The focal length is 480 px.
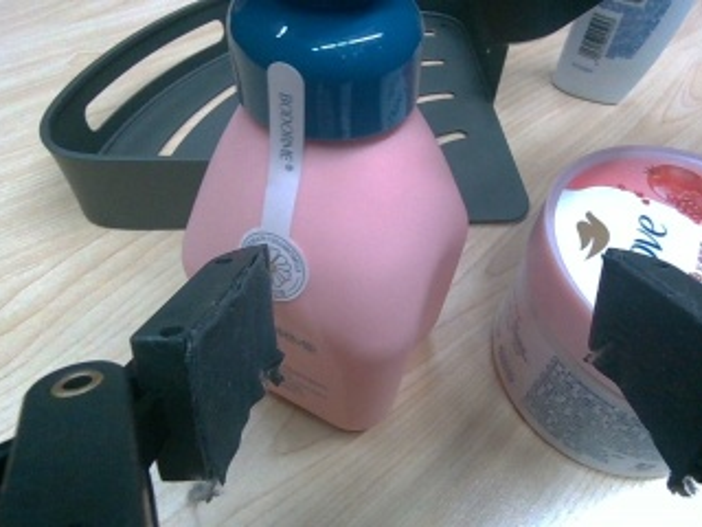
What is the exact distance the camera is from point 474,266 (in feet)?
0.715

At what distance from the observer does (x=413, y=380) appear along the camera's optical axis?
18.3 cm

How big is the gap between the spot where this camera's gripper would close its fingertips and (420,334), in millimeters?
21

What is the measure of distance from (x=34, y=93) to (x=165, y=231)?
0.146m

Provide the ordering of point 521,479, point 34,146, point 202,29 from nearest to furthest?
point 521,479
point 34,146
point 202,29

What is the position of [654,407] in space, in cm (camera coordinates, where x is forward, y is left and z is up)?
(7.7, -5.2, -2.5)

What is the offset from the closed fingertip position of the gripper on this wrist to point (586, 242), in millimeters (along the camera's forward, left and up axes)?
(24, -51, 14)

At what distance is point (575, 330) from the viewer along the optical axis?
0.421 feet

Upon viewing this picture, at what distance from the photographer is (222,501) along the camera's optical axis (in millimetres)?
157

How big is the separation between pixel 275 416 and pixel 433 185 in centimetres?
10.9

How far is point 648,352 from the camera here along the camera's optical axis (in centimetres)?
7.8

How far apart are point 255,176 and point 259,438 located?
10.3cm

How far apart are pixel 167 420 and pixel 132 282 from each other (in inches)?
6.21

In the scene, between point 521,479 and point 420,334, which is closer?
point 420,334

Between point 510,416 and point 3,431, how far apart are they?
0.178 metres

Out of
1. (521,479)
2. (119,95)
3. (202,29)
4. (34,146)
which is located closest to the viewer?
(521,479)

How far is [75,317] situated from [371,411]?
12.8cm

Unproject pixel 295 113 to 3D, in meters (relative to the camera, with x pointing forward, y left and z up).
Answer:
(0.091, 0.010, 0.028)

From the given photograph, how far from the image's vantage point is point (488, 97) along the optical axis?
11.78 inches

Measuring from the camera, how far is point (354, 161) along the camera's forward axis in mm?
101

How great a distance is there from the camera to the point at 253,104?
0.096m

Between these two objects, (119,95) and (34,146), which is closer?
(34,146)

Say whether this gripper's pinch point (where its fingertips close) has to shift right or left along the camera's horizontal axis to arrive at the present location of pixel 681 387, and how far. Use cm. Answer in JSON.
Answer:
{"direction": "right", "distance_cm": 3.3}

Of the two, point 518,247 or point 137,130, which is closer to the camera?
point 518,247

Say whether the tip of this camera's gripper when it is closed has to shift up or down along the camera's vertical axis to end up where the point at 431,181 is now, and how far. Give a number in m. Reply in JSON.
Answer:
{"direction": "up", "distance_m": 0.026}

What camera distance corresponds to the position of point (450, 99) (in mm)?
298

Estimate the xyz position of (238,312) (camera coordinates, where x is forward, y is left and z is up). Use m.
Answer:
(0.079, 0.018, -0.008)
